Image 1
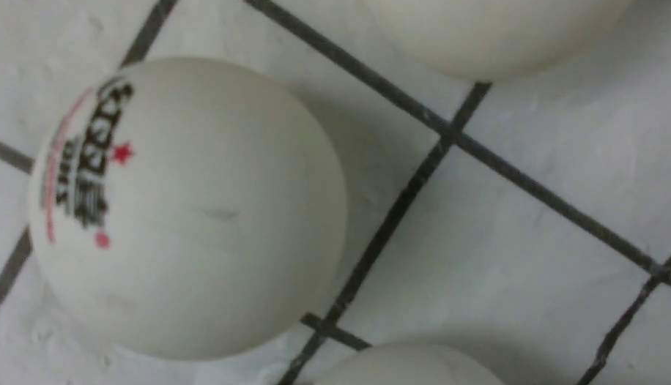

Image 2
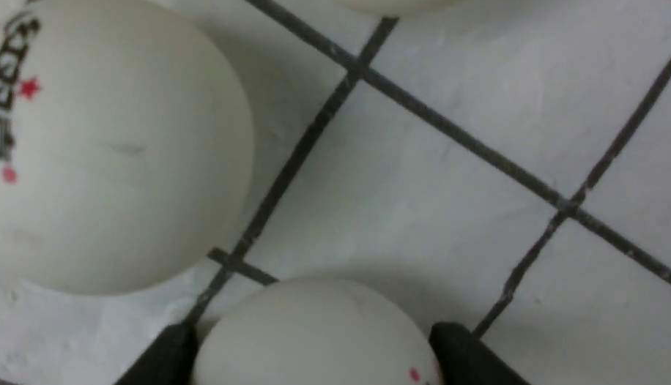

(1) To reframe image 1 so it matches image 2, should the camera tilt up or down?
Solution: down
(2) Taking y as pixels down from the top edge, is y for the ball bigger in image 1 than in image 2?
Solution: yes
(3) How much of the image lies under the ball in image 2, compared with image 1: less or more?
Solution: more
